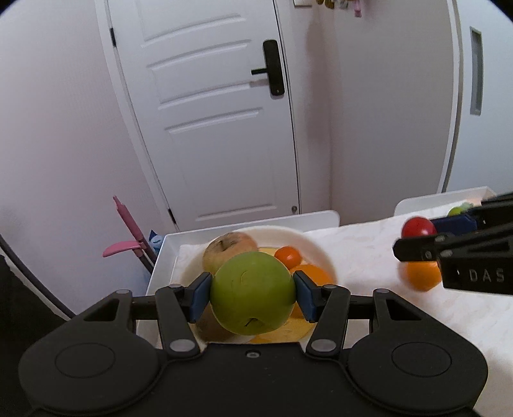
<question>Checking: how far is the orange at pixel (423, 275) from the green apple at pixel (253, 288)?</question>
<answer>approx 23.5 centimeters</answer>
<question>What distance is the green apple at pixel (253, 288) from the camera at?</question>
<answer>Maybe 12.2 centimeters.</answer>
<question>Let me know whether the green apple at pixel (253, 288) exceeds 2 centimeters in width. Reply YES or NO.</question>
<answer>YES</answer>
